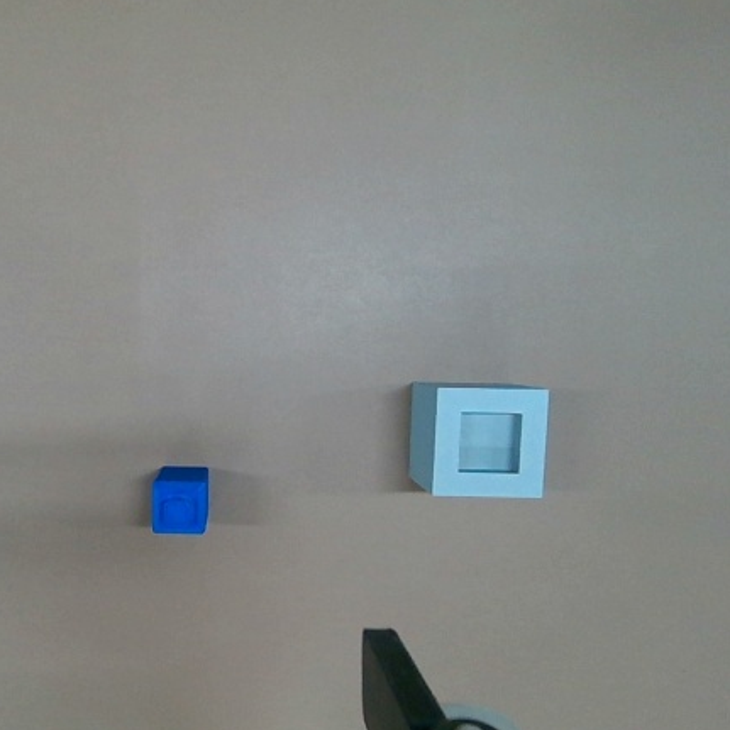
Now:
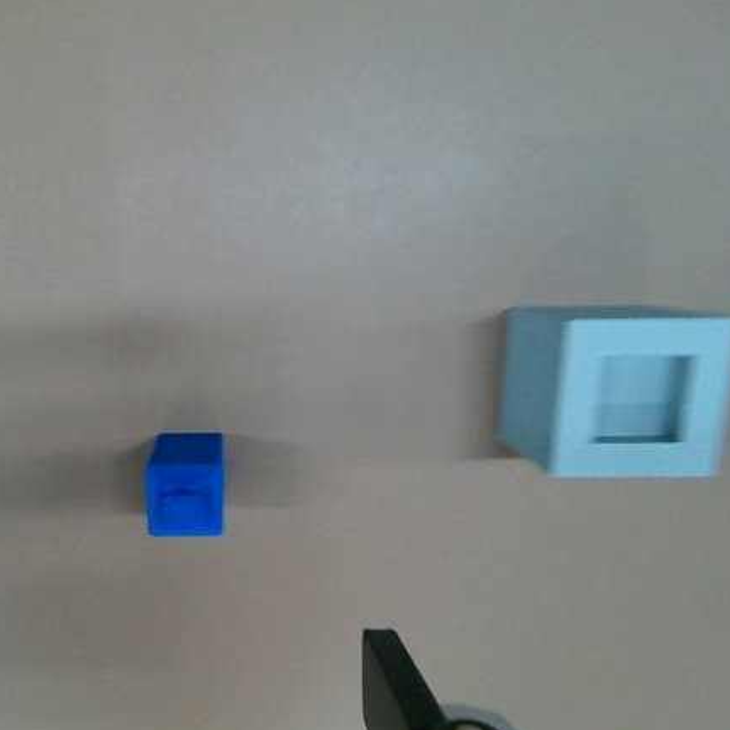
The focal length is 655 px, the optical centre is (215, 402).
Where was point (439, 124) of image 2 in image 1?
[360, 258]
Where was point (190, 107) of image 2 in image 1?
[193, 243]
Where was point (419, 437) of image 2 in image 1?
[350, 474]
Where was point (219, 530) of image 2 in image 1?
[203, 530]
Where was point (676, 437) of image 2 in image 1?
[517, 470]
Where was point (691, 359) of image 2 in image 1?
[520, 417]
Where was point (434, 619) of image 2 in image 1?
[365, 615]
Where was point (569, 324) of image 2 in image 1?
[438, 390]
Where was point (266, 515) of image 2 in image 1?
[240, 529]
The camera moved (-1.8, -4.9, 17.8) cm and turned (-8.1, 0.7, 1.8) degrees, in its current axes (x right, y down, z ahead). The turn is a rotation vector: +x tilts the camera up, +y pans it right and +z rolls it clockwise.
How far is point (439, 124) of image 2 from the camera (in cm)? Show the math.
In image 1: (360, 258)
Lens distortion: small
Corrected for the turn = (360, 258) rotated by (8.1, -0.7, -1.8) degrees = (351, 153)
Parallax in x = 351 - 439 = -88 px
Pixels from centre = 351 - 215 = 136 px
Depth = (focal length * move right - pixels from centre * move ahead) / parallax = (655 * (-1.8) - 136 * 17.8) / (-88) = (-1179 - 2420.8) / (-88) = -3599.8 / (-88) = 40.9 cm
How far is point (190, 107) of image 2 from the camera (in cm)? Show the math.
In image 1: (193, 243)
Lens distortion: small
Corrected for the turn = (193, 243) rotated by (8.1, -0.7, -1.8) degrees = (177, 142)
Parallax in y = 142 - 107 = 35 px
Pixels from centre = 142 - 402 = -260 px
Depth = (focal length * move down - pixels from centre * move ahead) / parallax = (655 * (-4.9) - (-260) * 17.8) / 35 = (-3209.5 - (-4628)) / 35 = 1418.5 / 35 = 40.5 cm
